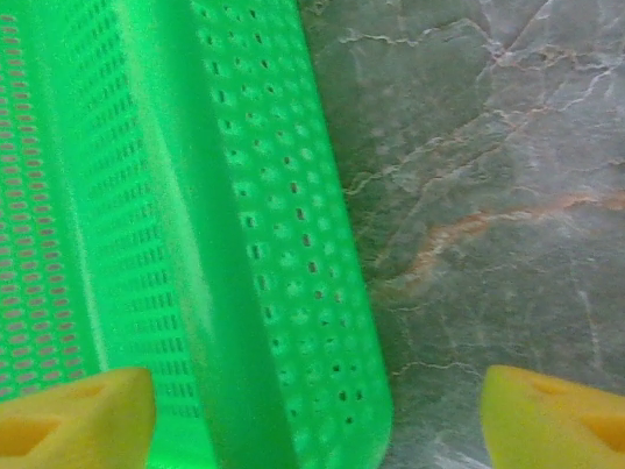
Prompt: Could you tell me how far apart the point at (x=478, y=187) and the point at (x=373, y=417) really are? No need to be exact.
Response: 0.08 m

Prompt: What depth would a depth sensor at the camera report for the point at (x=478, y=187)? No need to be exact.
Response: 0.14 m

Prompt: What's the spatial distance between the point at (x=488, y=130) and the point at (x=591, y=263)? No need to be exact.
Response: 0.05 m

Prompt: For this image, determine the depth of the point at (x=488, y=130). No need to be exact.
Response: 0.14 m

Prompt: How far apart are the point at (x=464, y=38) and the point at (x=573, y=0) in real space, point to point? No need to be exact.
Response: 0.03 m

